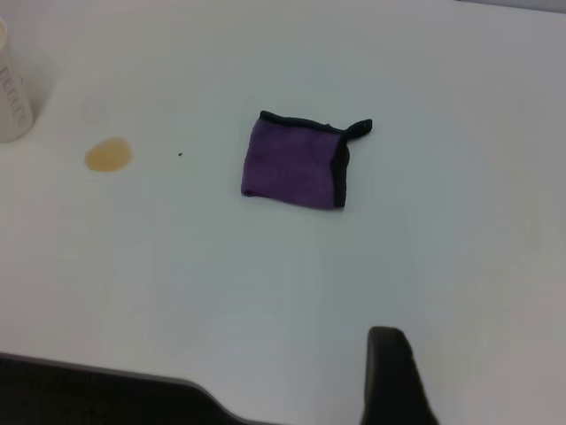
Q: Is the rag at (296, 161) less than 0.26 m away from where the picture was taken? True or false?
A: False
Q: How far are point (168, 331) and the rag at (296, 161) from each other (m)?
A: About 0.225 m
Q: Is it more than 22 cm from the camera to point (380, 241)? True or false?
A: True
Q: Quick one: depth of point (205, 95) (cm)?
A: About 64.9 cm
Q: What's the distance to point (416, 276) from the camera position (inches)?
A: About 20.6 in
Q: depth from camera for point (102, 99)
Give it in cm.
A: About 64.0 cm
